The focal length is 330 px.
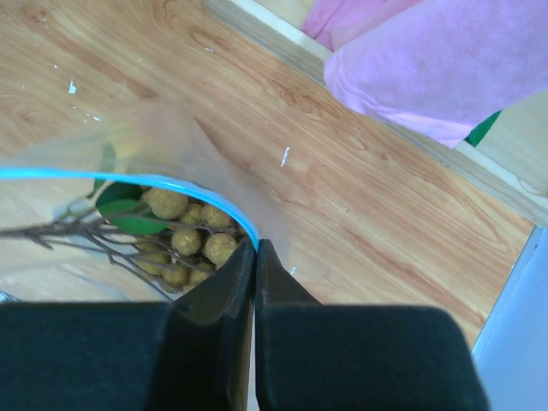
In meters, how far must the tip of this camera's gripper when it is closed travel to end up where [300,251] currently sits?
0.278

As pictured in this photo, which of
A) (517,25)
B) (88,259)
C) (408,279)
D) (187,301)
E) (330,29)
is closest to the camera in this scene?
(187,301)

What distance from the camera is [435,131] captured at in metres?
0.231

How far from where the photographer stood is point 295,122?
0.418m

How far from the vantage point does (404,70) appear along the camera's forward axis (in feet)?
0.611

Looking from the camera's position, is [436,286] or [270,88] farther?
[436,286]

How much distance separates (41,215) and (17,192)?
0.034 metres

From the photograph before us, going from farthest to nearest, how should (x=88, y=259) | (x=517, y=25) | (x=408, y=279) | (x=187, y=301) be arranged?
(x=408, y=279)
(x=88, y=259)
(x=517, y=25)
(x=187, y=301)

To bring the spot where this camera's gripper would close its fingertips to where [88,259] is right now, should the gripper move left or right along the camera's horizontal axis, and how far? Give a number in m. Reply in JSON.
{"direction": "left", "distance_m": 0.199}

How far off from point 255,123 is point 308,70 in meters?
0.091

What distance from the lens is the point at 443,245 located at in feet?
1.517

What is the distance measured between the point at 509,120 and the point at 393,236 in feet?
0.802

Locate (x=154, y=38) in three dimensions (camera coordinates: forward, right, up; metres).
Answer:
(0.383, -0.136, 0.191)

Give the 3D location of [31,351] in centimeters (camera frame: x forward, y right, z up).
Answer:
(3.0, -2.2, -1.4)

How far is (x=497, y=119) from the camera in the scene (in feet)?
1.545

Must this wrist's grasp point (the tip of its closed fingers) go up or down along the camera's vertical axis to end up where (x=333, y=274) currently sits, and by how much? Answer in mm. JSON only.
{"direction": "down", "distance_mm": 72}

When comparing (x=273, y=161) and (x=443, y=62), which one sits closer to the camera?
(x=443, y=62)

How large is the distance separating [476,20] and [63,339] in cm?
18.0

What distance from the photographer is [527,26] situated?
0.133 metres

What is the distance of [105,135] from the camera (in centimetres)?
37.5

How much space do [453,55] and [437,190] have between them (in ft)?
1.099

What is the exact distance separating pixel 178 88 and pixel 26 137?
17.2cm

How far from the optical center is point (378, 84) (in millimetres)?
206

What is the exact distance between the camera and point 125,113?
37.8 centimetres

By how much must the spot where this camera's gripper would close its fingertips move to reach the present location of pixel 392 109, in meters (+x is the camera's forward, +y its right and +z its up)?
(0.072, 0.087, 0.082)

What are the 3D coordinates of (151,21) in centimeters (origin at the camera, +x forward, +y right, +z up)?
(38.2, -13.9, 21.0)

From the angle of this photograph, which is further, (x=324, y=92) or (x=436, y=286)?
(x=436, y=286)
